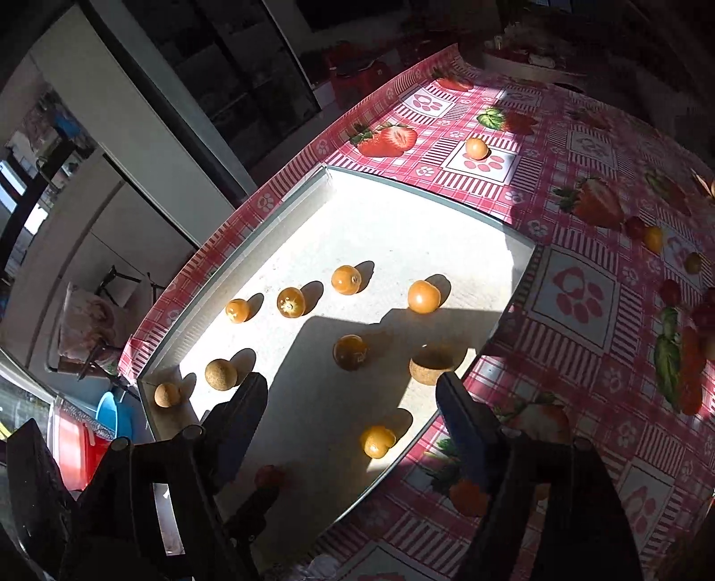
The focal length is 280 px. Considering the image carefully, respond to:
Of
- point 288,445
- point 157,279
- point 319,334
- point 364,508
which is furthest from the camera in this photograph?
point 157,279

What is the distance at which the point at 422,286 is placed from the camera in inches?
6.64

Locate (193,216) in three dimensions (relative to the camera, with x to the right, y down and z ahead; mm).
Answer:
(-758, -431, 1126)

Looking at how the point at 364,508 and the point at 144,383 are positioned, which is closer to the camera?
the point at 364,508

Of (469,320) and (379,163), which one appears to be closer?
(469,320)

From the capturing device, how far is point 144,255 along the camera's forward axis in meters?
1.054

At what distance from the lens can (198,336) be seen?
235 mm

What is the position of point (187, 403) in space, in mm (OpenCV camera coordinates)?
(-148, 89, 207)

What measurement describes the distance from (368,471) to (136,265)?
4.642 feet

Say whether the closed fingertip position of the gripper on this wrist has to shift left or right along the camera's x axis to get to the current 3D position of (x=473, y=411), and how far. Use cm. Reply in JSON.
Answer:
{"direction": "right", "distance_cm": 4.0}

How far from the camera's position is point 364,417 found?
0.523ft

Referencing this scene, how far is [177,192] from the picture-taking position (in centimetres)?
100.3

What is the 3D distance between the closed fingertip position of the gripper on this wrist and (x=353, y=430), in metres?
0.050

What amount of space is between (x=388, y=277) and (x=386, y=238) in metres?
0.038

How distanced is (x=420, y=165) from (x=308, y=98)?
1954 millimetres

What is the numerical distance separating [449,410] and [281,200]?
0.254 meters

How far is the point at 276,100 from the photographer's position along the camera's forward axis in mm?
1436

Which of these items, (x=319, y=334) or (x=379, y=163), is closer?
(x=319, y=334)

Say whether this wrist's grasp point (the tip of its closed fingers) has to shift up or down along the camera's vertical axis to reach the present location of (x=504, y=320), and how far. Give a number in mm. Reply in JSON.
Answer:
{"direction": "up", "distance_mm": 27}

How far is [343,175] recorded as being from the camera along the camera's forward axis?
0.786ft

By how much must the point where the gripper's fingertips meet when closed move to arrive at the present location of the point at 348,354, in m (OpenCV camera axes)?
(-0.002, -0.007, 0.035)

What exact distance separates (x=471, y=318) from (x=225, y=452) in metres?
0.156

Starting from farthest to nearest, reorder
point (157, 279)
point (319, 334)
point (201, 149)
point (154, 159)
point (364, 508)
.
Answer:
point (157, 279)
point (201, 149)
point (154, 159)
point (319, 334)
point (364, 508)

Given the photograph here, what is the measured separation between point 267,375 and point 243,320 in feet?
0.181

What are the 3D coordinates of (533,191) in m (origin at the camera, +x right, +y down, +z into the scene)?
(0.172, -0.107, 0.200)

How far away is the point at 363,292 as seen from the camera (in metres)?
0.203

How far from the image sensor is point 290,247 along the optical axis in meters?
0.251
